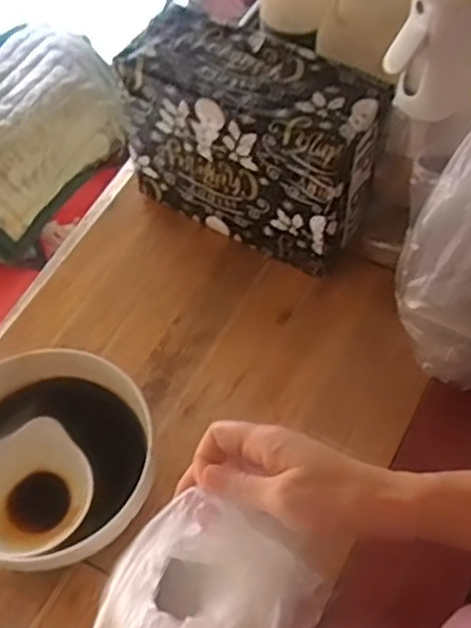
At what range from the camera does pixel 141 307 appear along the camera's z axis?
0.73 meters

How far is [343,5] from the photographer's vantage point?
0.69 m

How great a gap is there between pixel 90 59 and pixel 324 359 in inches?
35.99

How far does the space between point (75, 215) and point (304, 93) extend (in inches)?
35.82

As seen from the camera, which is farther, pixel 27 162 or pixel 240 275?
pixel 27 162

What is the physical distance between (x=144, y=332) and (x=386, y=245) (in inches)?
10.36

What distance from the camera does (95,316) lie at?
0.72 m

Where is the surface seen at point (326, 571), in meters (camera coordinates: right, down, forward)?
(0.073, 0.207, 0.546)

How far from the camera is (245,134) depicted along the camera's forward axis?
0.63m

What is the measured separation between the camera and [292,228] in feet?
2.26

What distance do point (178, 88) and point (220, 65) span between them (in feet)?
0.15

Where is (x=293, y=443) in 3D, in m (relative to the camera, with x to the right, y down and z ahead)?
(0.034, 0.076, 0.404)

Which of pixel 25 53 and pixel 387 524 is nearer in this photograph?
pixel 387 524

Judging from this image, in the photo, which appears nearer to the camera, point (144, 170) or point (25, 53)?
point (144, 170)

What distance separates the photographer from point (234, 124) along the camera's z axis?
0.63 metres

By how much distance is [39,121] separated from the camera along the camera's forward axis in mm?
1285

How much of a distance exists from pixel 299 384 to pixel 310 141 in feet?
0.74

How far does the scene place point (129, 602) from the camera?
39.1cm

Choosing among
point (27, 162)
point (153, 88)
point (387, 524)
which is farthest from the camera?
point (27, 162)

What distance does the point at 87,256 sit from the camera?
0.75 meters

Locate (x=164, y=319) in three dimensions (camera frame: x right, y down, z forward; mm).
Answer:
(-72, 7, 716)

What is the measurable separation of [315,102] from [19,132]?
31.27 inches

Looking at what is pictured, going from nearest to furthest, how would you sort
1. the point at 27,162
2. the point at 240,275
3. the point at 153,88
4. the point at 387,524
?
1. the point at 387,524
2. the point at 153,88
3. the point at 240,275
4. the point at 27,162
